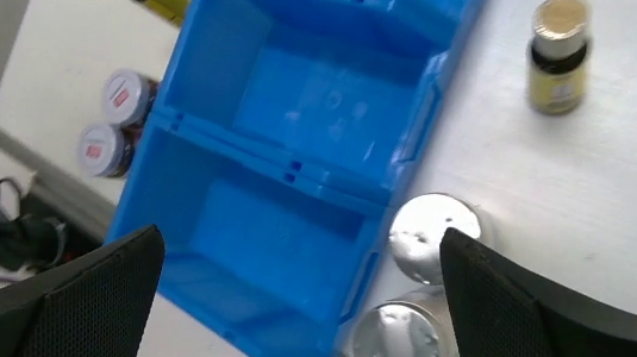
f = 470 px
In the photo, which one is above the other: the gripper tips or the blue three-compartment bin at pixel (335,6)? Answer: The blue three-compartment bin at pixel (335,6)
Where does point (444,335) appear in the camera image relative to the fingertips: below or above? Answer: Below
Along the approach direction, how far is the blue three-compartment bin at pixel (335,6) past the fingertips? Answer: 28.1 cm
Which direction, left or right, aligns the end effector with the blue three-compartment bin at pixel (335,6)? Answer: Right
